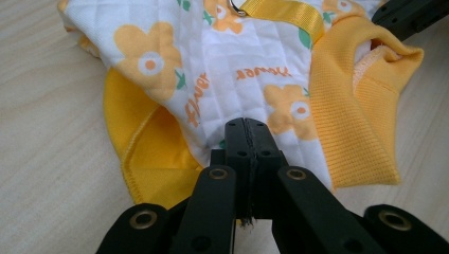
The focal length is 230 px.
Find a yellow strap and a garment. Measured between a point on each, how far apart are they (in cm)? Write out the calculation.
Yellow strap: at (294, 13), depth ≈ 11.0 cm
Garment: at (208, 67), depth ≈ 10.2 cm
Offset in the image plane ≈ 5.0 cm
Depth offset = 11.0 - 10.2 = 0.8 cm
Straight-line distance = √(offset in the image plane² + depth offset²) = √(5.0² + 0.8²) = 5.1 cm
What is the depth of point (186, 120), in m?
0.09
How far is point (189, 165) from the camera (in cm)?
9.4
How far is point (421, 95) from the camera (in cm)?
15.8
